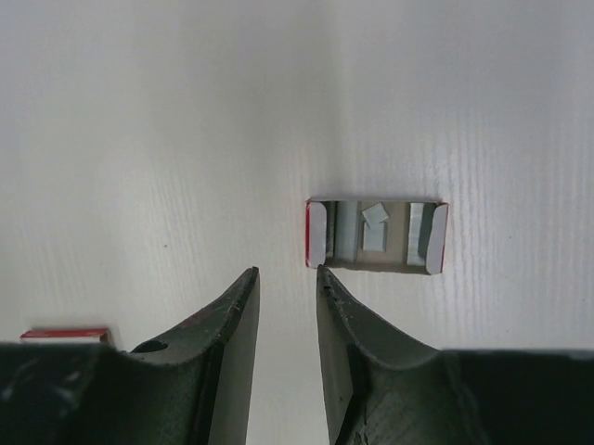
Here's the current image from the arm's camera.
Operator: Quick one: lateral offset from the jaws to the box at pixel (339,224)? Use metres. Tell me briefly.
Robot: It comes to 0.027m right.
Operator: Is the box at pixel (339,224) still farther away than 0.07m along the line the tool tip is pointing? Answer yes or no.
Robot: No
